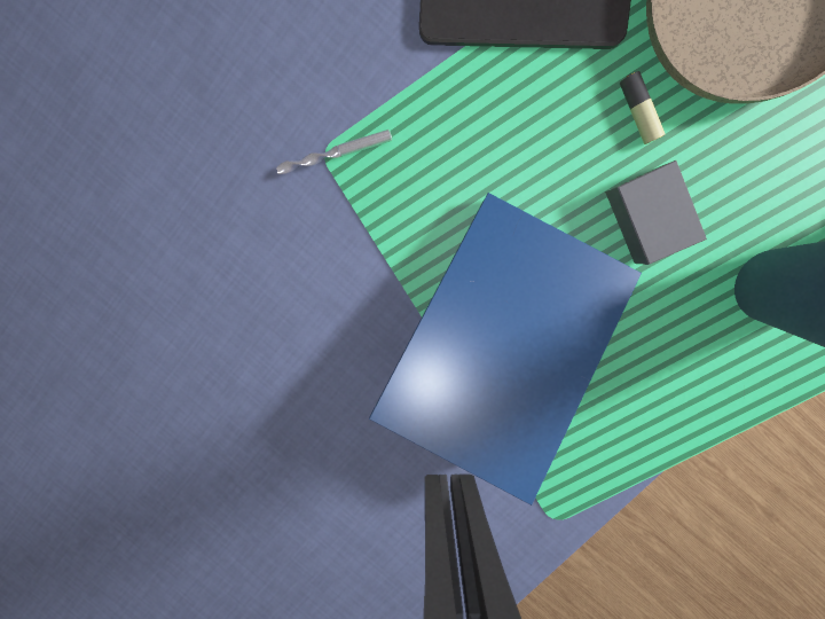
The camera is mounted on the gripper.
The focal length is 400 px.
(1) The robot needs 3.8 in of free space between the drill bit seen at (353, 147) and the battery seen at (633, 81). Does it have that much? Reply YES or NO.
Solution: YES.
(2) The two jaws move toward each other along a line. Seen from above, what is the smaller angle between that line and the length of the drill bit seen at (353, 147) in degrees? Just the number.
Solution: 15
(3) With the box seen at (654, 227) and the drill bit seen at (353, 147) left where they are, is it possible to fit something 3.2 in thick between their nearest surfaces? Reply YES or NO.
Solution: YES.
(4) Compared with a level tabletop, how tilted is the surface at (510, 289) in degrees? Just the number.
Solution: 15
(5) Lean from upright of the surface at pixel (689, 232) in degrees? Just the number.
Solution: 90
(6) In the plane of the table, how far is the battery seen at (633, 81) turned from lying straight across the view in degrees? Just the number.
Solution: 64
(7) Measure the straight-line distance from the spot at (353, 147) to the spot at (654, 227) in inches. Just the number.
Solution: 9.3
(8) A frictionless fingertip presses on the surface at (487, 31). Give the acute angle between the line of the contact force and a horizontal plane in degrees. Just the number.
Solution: 90
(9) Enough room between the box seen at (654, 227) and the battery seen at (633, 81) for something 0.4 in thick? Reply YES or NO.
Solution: YES.
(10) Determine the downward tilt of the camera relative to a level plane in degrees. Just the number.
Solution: 81
